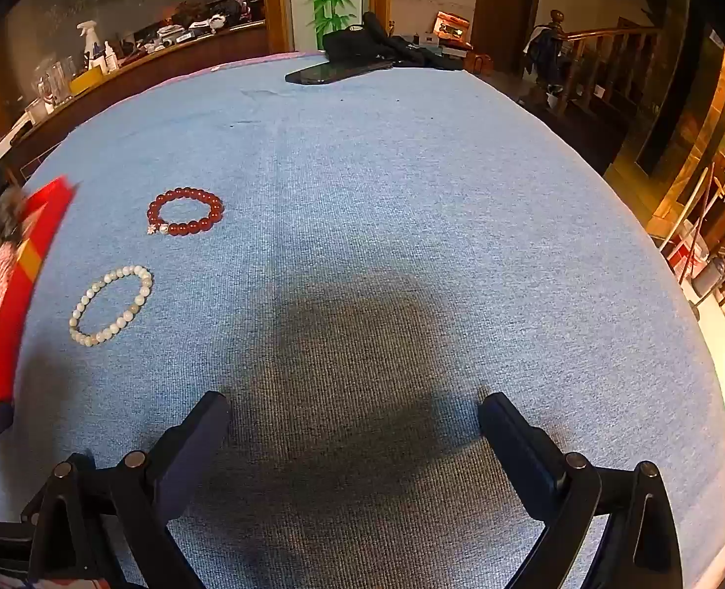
<question>how far away is the phone located at (333, 70) from the spot at pixel (323, 429)
Round it.</question>
<answer>45 centimeters</answer>
<question>What's the depth of the spot at pixel (510, 467) in this frame? Round it.</question>
<answer>8 centimeters</answer>
